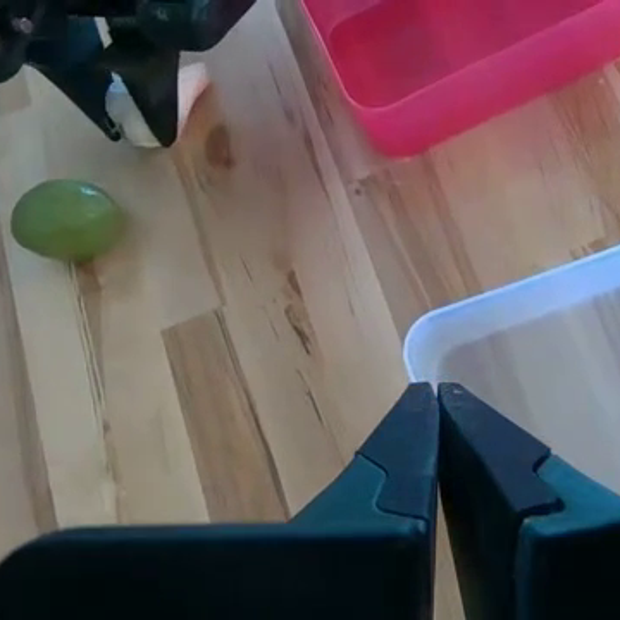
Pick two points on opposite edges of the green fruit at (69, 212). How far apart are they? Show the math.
True span ≈ 4.6 cm
Edges: (62, 259), (74, 181)
Span in pixels = sqrt((74 - 62)^2 + (259 - 181)^2) = 79 px
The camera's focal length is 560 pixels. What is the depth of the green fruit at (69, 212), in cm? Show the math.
Distance from the camera = focal length * true span / span in pixels = 560 * 4.6 / 79 = 32.6 cm
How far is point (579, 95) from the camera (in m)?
0.327
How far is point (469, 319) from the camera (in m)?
0.304
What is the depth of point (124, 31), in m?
0.269
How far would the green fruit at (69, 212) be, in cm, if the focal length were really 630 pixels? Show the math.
Distance from the camera = focal length * true span / span in pixels = 630 * 4.6 / 79 = 36.7 cm
